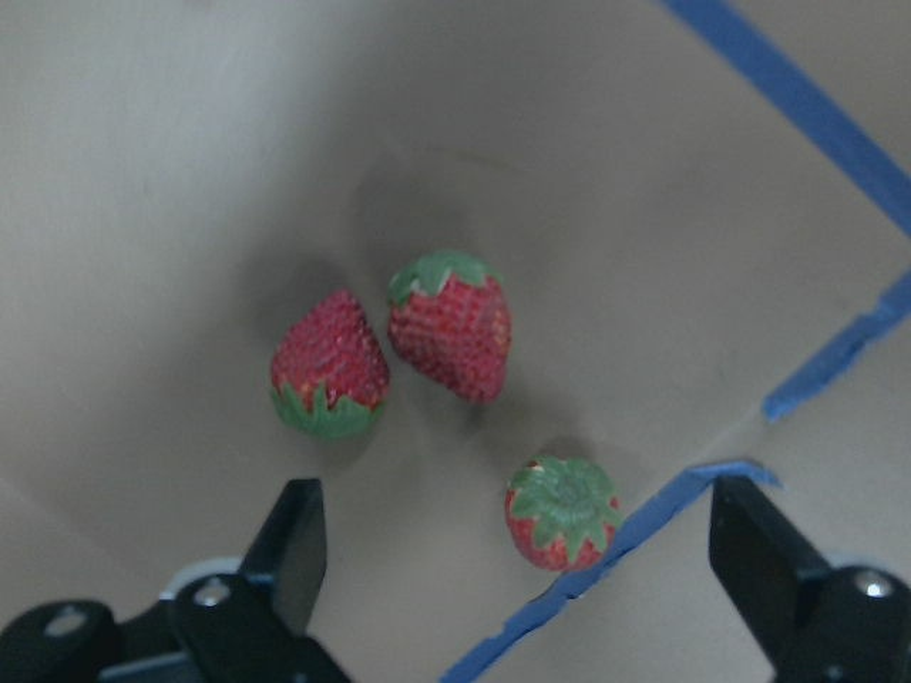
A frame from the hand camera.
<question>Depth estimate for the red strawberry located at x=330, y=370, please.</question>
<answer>Maybe 16.9 centimetres.</answer>
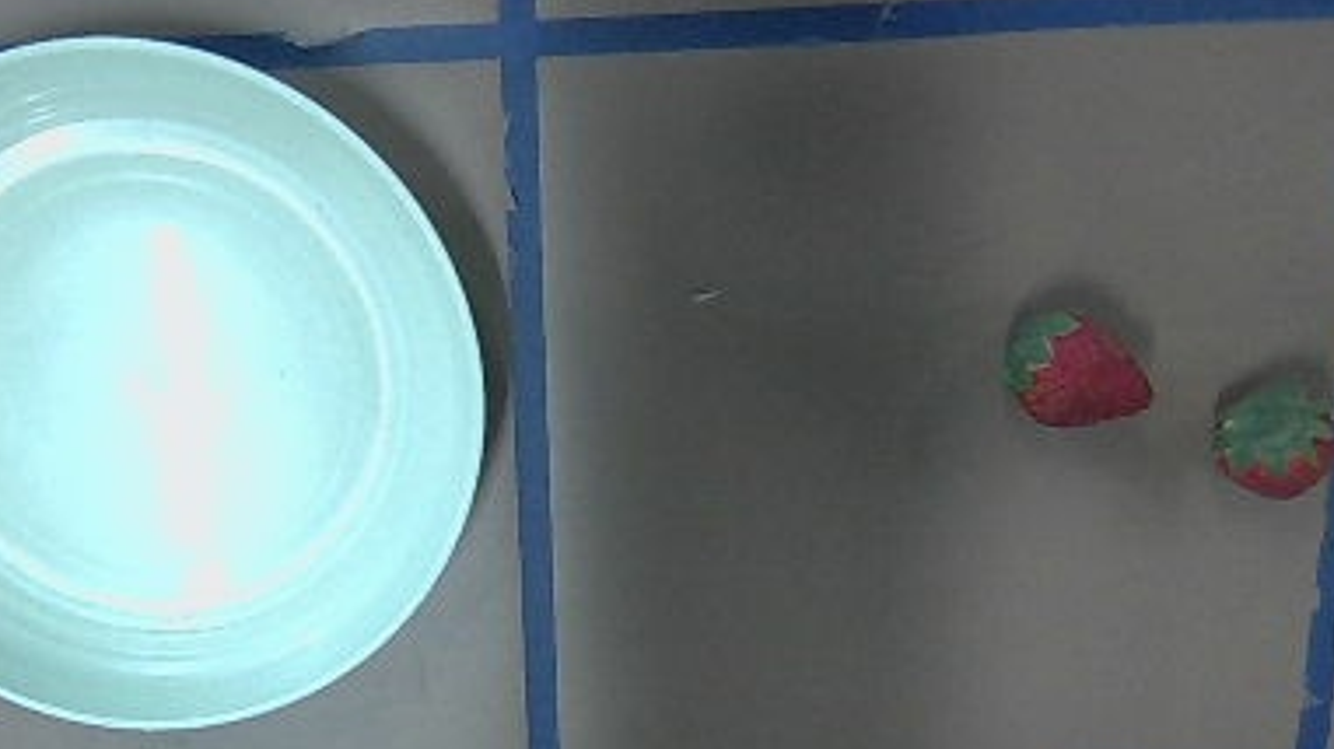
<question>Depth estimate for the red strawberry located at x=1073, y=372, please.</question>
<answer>Maybe 44.3 centimetres.</answer>
